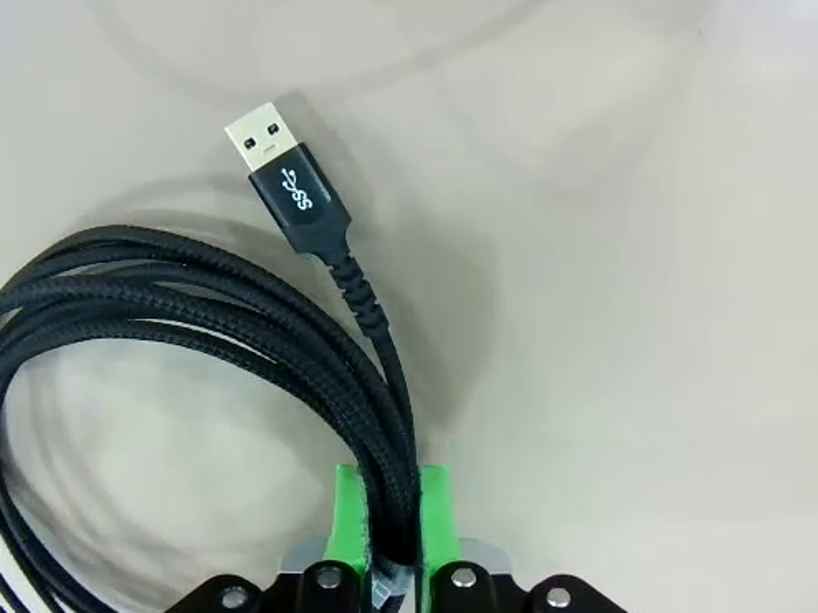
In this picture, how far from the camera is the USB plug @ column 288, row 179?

12.2 cm, roughly.

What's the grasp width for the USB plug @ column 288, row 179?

1.4 cm wide.

